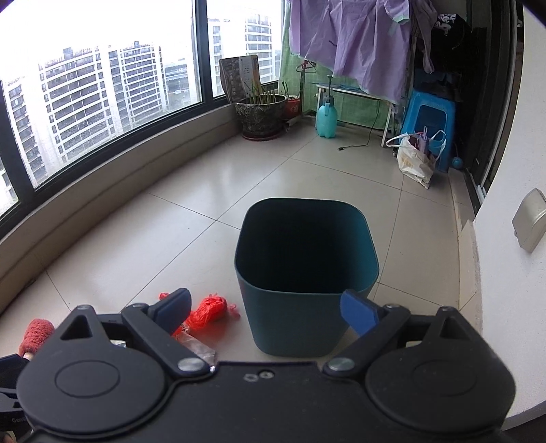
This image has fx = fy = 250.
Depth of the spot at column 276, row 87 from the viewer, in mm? 1686 mm
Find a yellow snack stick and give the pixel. There isn't a yellow snack stick in this view.
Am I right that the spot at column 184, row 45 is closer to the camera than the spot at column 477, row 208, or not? no
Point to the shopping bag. column 415, row 159
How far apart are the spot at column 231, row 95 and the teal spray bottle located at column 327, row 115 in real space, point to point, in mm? 608 mm
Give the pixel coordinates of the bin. column 304, row 266
